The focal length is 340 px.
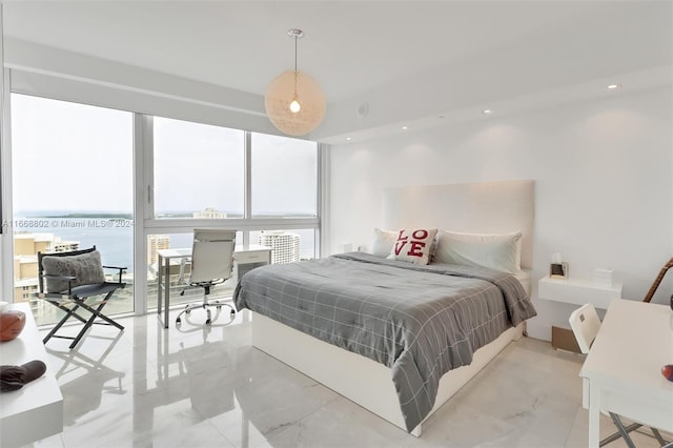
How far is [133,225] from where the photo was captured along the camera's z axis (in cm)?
402

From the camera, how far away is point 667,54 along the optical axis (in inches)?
93.7

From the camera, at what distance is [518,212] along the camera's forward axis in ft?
11.5

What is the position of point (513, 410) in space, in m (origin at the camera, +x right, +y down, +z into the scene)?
(1.12, 1.18, 2.14)

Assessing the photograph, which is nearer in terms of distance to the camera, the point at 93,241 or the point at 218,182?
the point at 93,241

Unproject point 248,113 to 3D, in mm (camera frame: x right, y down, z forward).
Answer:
(-1213, -1533, 4680)

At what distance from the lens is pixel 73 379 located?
2.46 meters

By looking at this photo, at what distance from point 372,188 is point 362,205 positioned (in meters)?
0.33

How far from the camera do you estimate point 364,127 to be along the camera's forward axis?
14.5 feet

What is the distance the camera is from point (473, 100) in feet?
11.0

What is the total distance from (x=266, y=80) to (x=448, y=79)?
2049 millimetres

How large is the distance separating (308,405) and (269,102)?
7.30 ft

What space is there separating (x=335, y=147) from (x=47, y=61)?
3632mm

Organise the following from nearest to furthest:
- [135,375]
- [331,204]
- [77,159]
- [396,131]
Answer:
[135,375]
[77,159]
[396,131]
[331,204]

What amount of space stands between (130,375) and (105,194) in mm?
2272

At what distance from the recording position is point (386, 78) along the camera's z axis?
3879mm

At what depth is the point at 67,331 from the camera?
344 centimetres

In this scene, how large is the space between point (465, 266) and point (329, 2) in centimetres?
263

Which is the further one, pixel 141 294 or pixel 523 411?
pixel 141 294

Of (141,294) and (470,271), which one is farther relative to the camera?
(141,294)

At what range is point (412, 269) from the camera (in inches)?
130

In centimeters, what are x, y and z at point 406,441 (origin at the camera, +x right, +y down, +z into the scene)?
(38, 119, 185)

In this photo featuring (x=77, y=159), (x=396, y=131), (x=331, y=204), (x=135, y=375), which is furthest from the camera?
(x=331, y=204)
